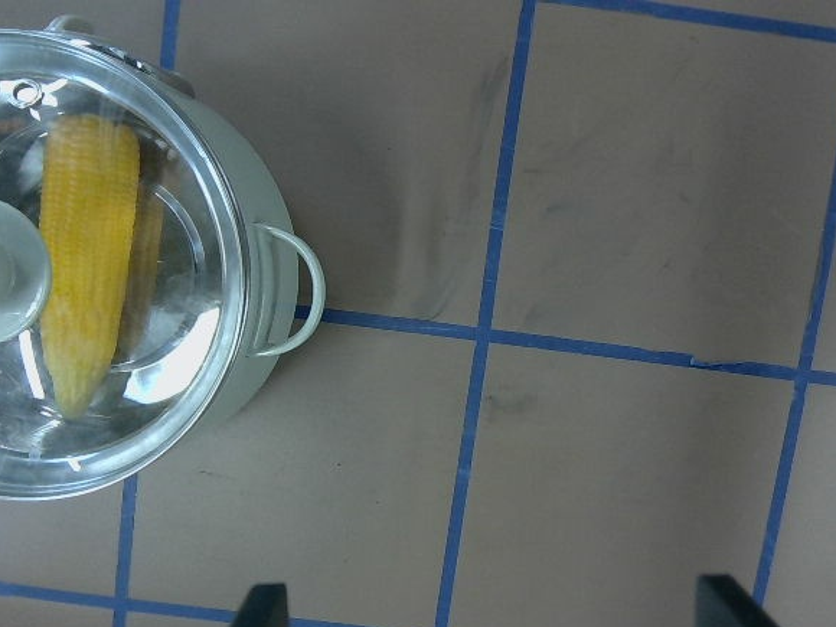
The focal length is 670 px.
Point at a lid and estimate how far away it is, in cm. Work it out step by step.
Pixel: (108, 270)
Endpoints: (108, 55), (108, 482)
Span in pixels = 482 - 55 = 427 px
Real span ≈ 21.9 cm
Depth = focal length · real span / span in pixels = 670 · 21.9 / 427 = 34.4 cm
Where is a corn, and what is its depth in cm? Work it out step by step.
Pixel: (92, 152)
Endpoints: (76, 416), (94, 115)
Span in pixels = √((94 - 76)² + (416 - 115)²) = 302 px
Real span ≈ 16.7 cm
Depth = focal length · real span / span in pixels = 670 · 16.7 / 302 = 37.0 cm
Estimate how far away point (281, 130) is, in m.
0.464
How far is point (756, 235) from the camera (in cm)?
47.4
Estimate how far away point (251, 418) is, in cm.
48.7
